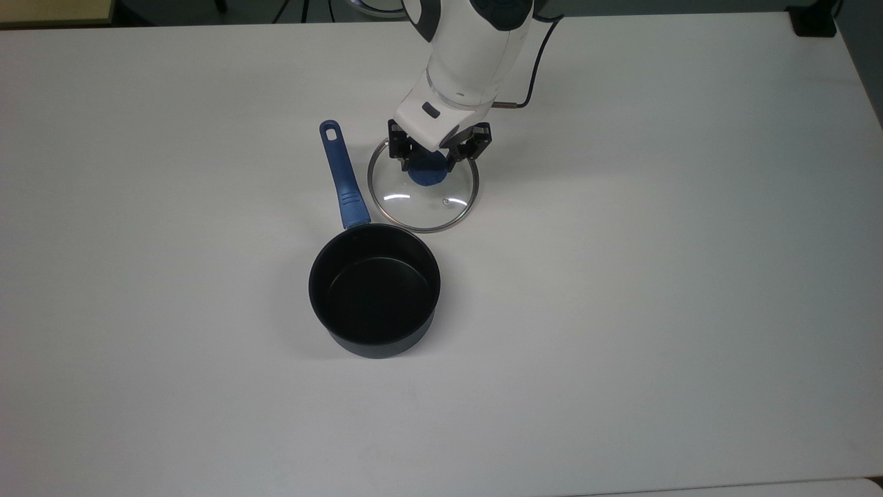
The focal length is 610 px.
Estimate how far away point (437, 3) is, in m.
0.623
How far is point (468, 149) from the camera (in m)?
0.868
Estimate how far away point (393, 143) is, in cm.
81.4
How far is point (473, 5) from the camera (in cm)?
57.6
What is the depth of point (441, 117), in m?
0.689
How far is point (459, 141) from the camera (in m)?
0.778
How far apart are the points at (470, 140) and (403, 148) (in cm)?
9.6
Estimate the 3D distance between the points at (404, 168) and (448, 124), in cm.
20.7
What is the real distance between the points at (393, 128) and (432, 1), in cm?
20.5
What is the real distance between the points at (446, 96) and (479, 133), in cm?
15.1
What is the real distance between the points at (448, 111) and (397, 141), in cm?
13.5
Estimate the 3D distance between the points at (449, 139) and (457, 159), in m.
0.103
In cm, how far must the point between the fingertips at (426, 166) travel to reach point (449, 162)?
3.5
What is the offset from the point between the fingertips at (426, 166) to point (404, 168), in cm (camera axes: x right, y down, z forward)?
-3.1, 0.7, -1.9
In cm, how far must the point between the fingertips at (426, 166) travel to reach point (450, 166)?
3.7
